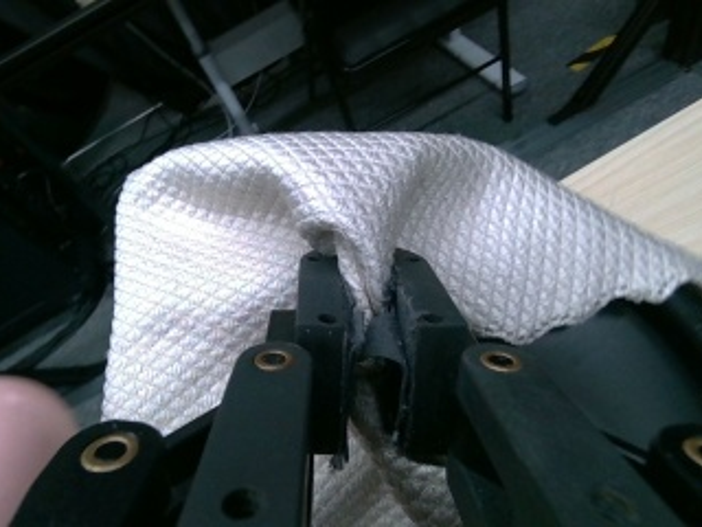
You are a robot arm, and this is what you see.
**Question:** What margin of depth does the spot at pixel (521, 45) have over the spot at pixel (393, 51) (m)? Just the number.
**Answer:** 0.47

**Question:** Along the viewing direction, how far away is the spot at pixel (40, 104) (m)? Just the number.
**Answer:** 1.65

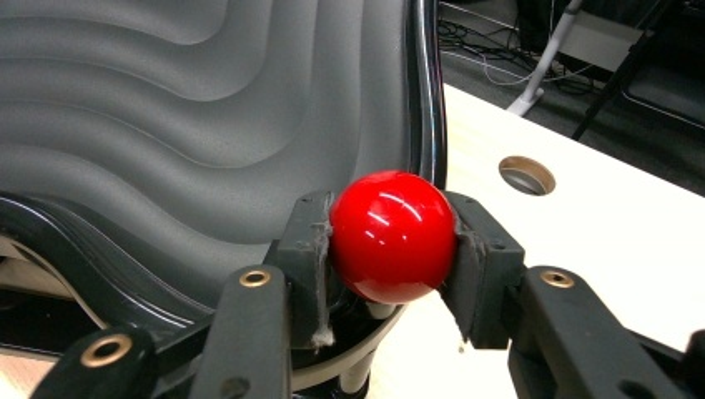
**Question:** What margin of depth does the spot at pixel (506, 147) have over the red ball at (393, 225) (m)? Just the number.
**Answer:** 0.26

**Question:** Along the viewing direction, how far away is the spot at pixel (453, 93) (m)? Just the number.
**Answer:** 0.40

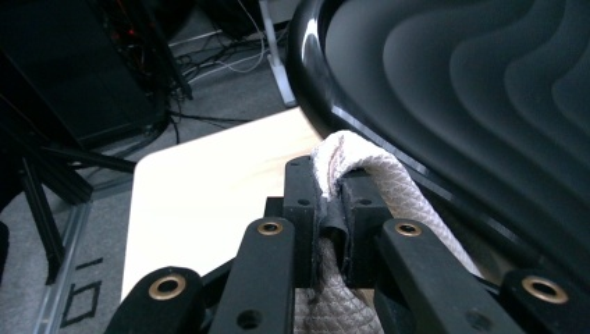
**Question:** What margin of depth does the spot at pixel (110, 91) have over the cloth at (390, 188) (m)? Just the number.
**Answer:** 1.17

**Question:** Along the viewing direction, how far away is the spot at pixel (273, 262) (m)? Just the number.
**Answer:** 0.06

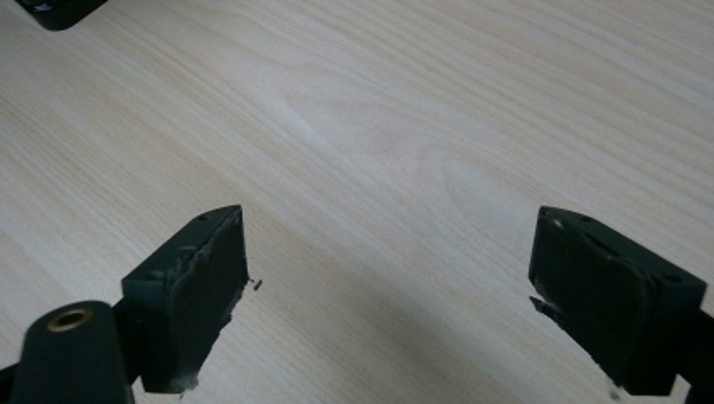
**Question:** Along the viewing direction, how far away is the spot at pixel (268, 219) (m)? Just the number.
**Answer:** 0.17

